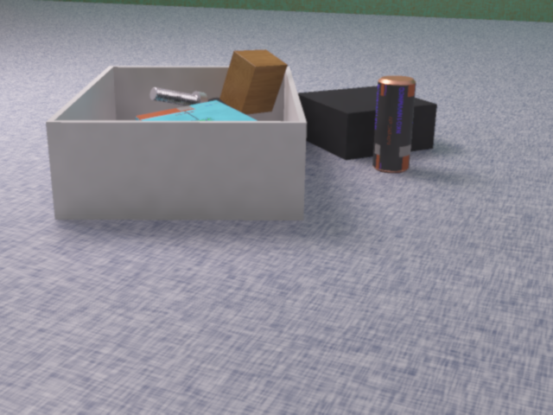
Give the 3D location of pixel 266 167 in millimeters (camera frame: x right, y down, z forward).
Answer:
(-12, -47, 852)

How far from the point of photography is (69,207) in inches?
33.88

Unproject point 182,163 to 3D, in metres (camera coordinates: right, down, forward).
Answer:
(-0.110, -0.051, 0.847)

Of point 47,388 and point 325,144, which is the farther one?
point 325,144

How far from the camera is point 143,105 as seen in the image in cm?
121.6

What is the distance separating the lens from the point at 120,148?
0.838m

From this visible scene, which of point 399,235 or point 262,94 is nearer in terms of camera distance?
point 399,235

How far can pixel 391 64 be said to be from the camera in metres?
2.002

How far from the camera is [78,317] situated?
641 mm

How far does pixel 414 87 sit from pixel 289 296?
45.7 centimetres

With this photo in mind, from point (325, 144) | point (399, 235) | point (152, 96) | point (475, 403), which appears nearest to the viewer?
point (475, 403)

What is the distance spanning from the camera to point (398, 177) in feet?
3.417

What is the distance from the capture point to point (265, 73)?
1094mm

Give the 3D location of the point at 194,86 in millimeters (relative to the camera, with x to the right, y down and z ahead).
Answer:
(-136, -203, 1208)

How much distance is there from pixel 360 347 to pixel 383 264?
0.172 m

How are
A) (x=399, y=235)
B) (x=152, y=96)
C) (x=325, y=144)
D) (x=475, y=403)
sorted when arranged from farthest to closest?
(x=325, y=144), (x=152, y=96), (x=399, y=235), (x=475, y=403)

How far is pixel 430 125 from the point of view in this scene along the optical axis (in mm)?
1171

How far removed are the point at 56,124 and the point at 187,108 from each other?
0.266 m

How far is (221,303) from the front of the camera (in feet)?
2.207

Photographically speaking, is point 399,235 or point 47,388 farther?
point 399,235

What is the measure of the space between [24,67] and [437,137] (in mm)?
1179

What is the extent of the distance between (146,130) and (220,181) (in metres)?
0.105

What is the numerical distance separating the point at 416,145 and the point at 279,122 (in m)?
0.402
